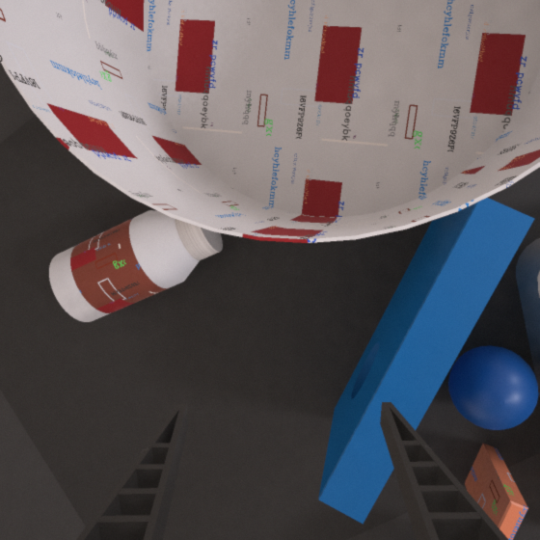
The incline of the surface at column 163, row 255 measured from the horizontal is 31°.
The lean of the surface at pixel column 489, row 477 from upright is 0°.
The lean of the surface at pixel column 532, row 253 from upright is 0°.
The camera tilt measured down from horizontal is 77°.
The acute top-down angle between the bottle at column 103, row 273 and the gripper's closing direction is 23°.
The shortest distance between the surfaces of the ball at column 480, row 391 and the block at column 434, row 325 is 22 mm.
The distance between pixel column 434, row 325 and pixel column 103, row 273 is 174 mm.
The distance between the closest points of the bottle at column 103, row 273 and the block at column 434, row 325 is 98 mm.
